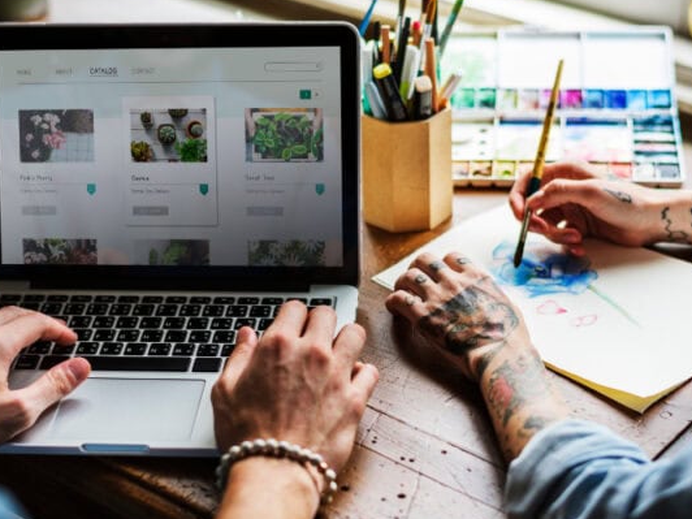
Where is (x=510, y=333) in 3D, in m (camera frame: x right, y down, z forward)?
(0.15, 0.07, 0.96)

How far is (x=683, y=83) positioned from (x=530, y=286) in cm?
55

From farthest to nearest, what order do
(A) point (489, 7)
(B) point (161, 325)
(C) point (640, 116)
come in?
(A) point (489, 7) → (C) point (640, 116) → (B) point (161, 325)

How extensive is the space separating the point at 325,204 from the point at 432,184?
0.17 meters

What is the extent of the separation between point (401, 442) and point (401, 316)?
18 cm

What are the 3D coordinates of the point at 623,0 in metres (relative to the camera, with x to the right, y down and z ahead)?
(0.42, -0.39, 1.56)

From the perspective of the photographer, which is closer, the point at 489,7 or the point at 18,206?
the point at 18,206

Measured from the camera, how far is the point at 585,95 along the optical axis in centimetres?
131

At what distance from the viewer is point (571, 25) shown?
1.56m

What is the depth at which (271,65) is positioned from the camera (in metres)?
1.02

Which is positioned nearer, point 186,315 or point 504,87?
point 186,315

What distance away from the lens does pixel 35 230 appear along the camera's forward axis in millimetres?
1059

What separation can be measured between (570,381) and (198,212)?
1.33 ft

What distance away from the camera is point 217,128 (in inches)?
40.8

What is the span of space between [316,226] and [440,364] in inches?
7.4

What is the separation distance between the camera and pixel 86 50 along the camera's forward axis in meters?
1.03

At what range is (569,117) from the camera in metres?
1.31

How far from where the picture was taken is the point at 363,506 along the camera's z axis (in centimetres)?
82

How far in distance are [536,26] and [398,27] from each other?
1.10ft

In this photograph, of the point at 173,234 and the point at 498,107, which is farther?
the point at 498,107

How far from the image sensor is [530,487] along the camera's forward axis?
780 millimetres

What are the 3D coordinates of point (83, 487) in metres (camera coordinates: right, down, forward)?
(-0.22, 0.19, 0.87)

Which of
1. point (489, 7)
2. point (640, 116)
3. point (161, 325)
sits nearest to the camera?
point (161, 325)
